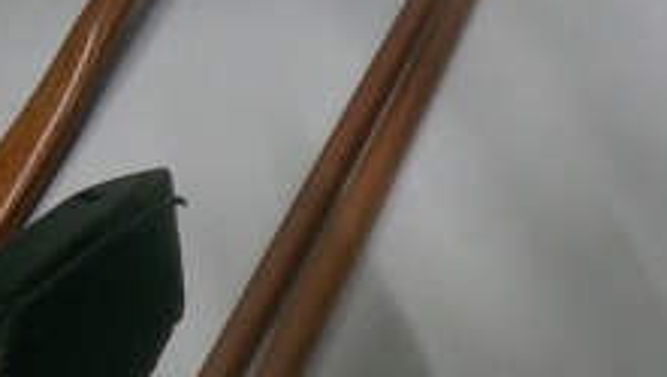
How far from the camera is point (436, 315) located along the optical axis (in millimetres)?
128

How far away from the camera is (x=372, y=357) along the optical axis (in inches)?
5.05

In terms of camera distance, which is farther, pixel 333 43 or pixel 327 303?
pixel 333 43

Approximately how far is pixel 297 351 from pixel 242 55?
7.2 centimetres

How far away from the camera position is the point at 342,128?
14.1cm

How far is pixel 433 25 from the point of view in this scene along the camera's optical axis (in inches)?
5.77

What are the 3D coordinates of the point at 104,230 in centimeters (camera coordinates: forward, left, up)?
(7.5, 2.4, -0.4)

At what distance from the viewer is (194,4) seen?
16.9 centimetres

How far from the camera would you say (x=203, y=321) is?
5.51 inches

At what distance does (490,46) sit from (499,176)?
0.104ft

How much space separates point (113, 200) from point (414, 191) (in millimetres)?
71

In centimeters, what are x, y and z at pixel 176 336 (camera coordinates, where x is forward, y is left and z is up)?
(14.0, 3.1, -3.0)

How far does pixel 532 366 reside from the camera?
4.71 inches

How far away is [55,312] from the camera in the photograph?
0.066m

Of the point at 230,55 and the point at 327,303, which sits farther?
the point at 230,55

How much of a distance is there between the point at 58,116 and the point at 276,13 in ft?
0.180

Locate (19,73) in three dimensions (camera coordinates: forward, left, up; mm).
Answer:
(176, 78, 29)

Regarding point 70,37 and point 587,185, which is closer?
point 587,185

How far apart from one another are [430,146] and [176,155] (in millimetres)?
58

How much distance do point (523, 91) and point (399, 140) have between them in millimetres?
29

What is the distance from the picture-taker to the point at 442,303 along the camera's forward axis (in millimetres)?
128
